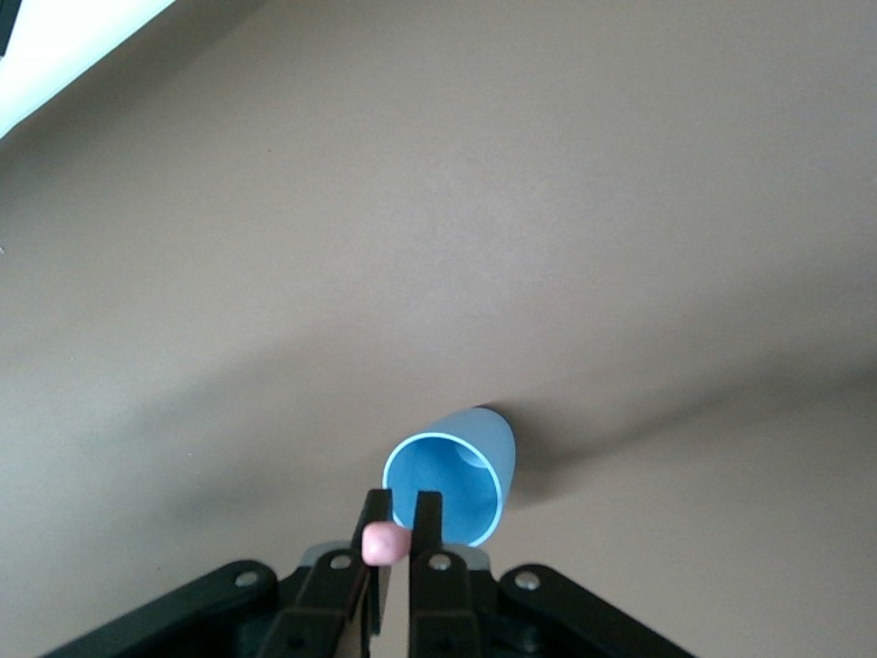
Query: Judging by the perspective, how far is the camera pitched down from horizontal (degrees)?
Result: 69 degrees.
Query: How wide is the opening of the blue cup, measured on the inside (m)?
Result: 0.072m.
